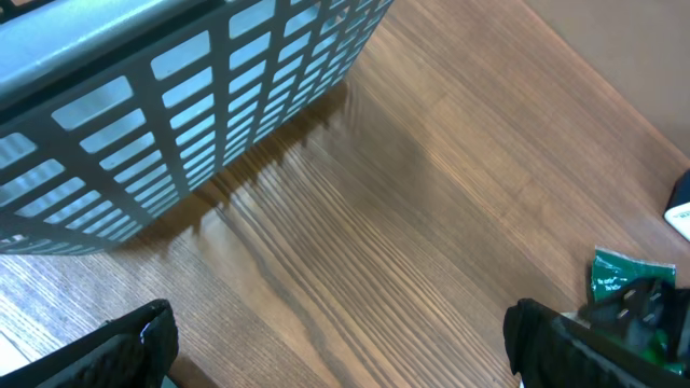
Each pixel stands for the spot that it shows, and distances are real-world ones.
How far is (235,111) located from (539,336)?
21.3 cm

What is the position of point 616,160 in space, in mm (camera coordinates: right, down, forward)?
(418, -54, 537)

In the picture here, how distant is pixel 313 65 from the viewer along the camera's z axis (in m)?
0.268

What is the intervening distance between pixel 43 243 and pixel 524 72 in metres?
0.605

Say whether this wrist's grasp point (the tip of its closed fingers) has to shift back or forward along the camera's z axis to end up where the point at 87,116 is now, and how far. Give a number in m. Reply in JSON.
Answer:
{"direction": "forward", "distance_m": 0.031}

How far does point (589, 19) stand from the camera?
554mm

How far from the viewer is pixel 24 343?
10.91 inches

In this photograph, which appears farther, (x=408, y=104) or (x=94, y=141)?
(x=408, y=104)

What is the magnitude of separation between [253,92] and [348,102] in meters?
0.220

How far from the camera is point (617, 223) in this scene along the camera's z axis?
496 millimetres

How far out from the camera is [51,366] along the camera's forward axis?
2.37 inches

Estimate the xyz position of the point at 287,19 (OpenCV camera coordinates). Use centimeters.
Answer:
(-3.0, -9.0, 17.8)

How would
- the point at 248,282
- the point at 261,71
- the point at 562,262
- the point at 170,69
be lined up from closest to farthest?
the point at 170,69, the point at 261,71, the point at 248,282, the point at 562,262

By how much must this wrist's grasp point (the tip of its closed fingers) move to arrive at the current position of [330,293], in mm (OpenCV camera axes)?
(-15, 66, 260)

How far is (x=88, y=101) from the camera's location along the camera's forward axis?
120 millimetres

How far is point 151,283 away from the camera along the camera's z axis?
314mm

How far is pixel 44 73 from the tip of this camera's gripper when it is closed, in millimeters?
109

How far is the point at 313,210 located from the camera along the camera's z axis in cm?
37.7

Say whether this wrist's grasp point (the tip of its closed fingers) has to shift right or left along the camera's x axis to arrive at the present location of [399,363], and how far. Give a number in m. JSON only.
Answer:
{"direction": "right", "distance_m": 0.054}

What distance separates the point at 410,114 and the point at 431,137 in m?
0.040

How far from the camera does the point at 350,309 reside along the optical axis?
355mm

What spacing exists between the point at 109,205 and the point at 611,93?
72.3 centimetres

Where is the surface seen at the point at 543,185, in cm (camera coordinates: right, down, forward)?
(27.2, -1.3, 47.9)

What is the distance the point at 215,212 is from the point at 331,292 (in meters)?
0.141

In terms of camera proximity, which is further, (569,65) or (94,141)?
(569,65)

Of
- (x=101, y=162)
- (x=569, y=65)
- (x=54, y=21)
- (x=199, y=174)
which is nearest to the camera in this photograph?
(x=54, y=21)

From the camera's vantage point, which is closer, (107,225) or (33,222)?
(33,222)
